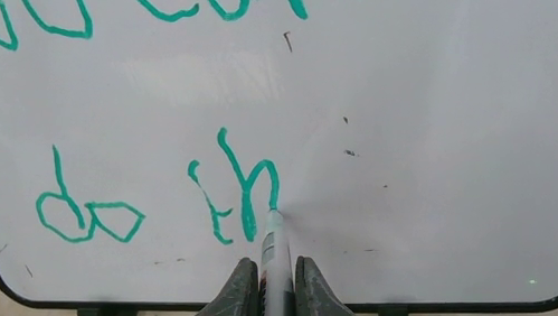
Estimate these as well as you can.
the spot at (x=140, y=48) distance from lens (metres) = 0.196
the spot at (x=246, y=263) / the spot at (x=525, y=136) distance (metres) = 0.115
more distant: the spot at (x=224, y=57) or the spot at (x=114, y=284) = spot at (x=114, y=284)
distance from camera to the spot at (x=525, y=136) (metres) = 0.176
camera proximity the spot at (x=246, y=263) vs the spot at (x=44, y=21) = spot at (x=246, y=263)
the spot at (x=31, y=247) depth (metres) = 0.258
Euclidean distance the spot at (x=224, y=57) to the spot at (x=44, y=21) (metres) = 0.075
